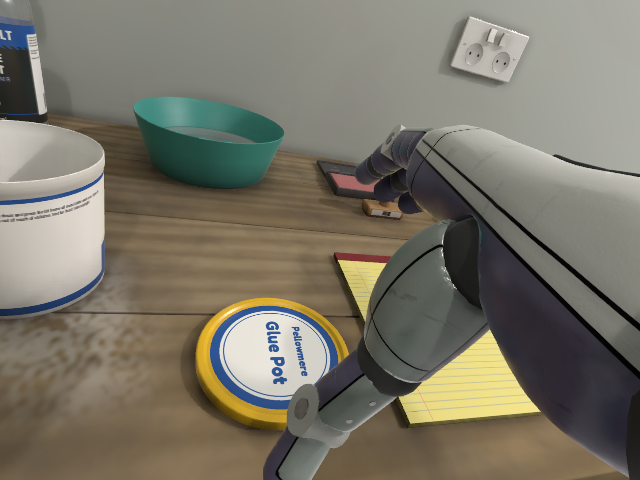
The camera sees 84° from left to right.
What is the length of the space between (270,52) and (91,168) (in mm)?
477

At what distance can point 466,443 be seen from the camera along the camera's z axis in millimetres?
247

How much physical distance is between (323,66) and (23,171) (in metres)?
0.51

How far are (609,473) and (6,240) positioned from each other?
436 millimetres

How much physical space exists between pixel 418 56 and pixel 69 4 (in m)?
0.58

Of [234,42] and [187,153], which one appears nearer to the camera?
[187,153]

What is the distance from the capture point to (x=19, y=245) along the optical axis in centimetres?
21.7

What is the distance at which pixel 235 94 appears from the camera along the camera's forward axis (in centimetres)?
63.8

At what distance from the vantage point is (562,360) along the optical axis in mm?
54

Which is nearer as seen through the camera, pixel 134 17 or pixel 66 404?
pixel 66 404

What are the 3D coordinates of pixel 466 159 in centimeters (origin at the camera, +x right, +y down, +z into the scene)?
(3.8, -2.1, 9.2)

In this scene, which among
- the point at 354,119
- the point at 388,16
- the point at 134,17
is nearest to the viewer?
the point at 134,17

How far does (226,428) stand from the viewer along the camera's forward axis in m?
0.22

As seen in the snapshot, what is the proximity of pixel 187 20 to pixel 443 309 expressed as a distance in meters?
0.65

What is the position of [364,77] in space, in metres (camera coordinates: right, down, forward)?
(0.085, -0.310, 0.672)

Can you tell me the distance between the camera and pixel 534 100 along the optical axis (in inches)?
30.64

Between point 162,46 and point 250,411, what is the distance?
0.59 meters

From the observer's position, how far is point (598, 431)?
0.169 feet

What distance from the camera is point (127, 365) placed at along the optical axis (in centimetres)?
23.6

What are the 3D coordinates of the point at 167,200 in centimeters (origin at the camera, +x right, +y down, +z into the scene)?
(-18.7, -4.9, 43.3)

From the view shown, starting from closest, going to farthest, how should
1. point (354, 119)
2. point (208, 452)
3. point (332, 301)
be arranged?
point (208, 452)
point (332, 301)
point (354, 119)

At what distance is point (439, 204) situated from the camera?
9.9 centimetres

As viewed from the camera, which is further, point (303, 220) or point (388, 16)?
point (388, 16)
